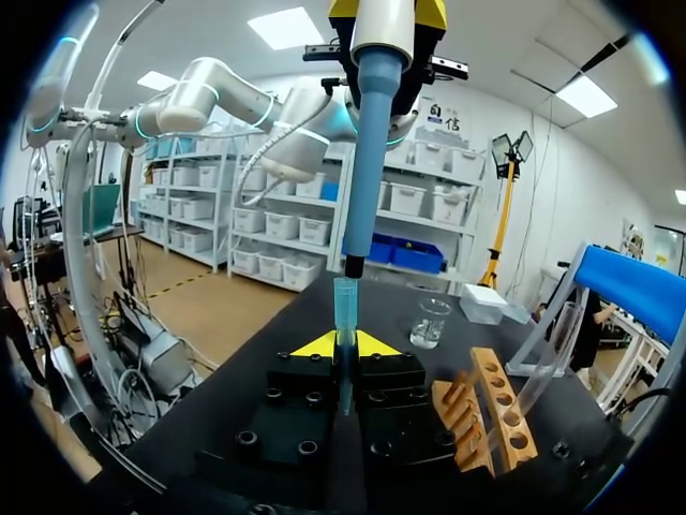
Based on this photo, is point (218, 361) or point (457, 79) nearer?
point (218, 361)

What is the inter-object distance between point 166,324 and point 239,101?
5.313 ft

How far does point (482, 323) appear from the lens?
501 mm

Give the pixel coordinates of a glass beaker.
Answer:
(430, 323)

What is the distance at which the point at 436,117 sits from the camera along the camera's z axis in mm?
2002

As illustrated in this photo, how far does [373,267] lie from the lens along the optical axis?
2.181 metres

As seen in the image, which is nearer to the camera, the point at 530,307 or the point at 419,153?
the point at 419,153

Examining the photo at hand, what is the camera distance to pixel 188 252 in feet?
7.841

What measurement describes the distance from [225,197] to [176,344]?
2071 millimetres

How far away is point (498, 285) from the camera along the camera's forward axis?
6.927 feet

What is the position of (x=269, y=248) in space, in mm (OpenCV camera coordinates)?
(-856, -29, 2386)

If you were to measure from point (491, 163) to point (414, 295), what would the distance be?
2.137 metres

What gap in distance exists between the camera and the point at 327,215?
2389 millimetres

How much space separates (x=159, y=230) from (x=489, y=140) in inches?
170.48

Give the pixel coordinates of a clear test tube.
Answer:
(542, 364)

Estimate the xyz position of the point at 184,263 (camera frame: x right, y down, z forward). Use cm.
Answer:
(-207.0, 15.7, 234.0)

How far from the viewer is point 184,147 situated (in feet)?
7.977

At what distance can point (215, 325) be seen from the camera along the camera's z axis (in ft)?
4.640

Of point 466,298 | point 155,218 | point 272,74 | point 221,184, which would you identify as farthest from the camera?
point 155,218
